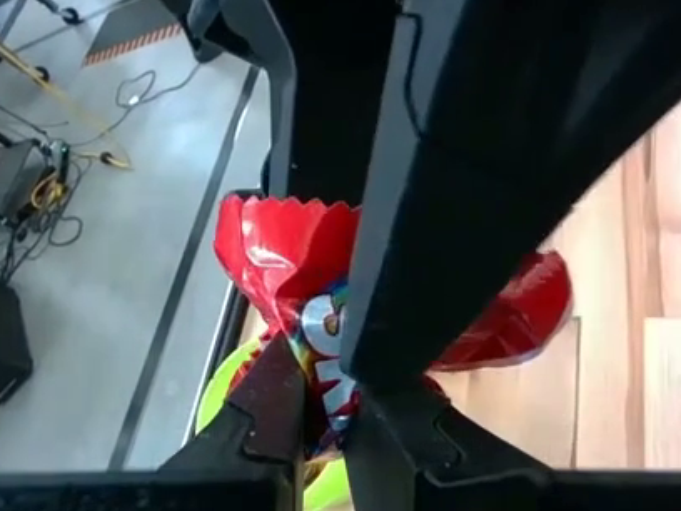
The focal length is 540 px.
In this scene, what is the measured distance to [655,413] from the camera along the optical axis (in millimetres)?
423

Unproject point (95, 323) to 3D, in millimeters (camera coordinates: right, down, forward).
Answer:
(-1028, 285, 2155)

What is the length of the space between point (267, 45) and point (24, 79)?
14.436ft

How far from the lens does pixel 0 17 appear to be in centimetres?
376.2

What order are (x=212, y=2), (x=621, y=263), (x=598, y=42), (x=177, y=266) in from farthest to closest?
(x=177, y=266), (x=621, y=263), (x=212, y=2), (x=598, y=42)

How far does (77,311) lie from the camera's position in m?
2.255

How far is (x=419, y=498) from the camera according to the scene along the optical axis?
0.058 meters

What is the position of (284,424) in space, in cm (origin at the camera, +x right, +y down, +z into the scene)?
(-0.7, 2.2, 6.8)

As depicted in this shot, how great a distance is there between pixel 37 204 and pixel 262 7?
10.303 feet

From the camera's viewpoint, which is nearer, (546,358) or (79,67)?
(546,358)

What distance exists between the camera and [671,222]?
0.482 m

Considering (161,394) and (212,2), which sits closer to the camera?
(212,2)

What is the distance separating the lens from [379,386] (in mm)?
82

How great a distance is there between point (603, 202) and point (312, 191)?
0.469 metres

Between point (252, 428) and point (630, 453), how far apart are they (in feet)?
1.419

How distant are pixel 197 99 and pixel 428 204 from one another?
2.677m

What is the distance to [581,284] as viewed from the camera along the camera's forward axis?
0.491 metres

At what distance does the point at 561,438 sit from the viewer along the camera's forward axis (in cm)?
44.2

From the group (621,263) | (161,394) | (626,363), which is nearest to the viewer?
(626,363)

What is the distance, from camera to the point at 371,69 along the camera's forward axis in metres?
0.122

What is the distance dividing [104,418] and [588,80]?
6.948ft

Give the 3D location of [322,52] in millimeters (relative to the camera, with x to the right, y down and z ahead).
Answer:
(-4, -43, 115)
